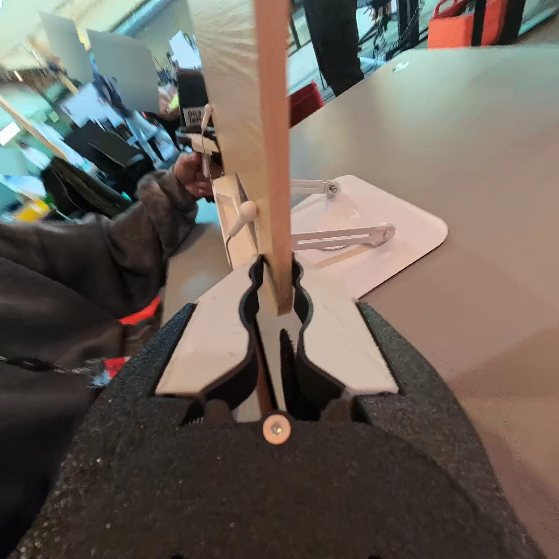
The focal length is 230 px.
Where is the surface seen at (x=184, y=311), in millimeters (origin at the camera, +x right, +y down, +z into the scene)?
(-36, 12, 90)

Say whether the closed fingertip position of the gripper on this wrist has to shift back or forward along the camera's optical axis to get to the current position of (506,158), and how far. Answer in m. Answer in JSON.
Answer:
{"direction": "forward", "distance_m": 0.126}

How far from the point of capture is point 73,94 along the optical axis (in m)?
3.863

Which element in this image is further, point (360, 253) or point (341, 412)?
point (360, 253)

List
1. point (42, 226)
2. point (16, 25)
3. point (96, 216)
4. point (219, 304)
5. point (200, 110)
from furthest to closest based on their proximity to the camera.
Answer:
point (16, 25), point (96, 216), point (42, 226), point (200, 110), point (219, 304)

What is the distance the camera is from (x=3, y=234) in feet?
1.369

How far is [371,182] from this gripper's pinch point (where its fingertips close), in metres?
0.293

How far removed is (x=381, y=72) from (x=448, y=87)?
0.834 ft

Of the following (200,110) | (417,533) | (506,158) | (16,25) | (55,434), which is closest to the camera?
(417,533)

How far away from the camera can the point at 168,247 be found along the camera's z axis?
53.1 cm

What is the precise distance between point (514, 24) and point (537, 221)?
97.28 inches

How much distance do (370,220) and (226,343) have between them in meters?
0.295

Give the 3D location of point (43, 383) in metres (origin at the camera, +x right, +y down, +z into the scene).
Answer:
(-0.353, 0.156, 0.350)

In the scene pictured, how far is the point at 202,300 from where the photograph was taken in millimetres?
95

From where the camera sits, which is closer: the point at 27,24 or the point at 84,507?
the point at 84,507

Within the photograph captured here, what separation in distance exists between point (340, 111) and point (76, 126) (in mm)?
2213

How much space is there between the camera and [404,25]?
2314 mm

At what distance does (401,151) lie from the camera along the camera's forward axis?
1.232ft

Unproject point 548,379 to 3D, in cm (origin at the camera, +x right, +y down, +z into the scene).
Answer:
(18.4, 6.9, 16.1)

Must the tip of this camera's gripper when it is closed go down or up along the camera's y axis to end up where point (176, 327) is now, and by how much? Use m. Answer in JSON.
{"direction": "down", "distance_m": 0.032}

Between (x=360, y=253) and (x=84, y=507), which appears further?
(x=360, y=253)

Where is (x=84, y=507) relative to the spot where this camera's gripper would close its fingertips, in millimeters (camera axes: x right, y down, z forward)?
(-33, 55, -111)

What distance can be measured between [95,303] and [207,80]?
0.492 meters

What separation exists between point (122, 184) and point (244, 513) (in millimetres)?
2609

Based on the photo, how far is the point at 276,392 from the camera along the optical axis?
244 millimetres

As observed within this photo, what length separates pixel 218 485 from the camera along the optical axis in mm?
43

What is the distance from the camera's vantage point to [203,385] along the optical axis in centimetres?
6.4
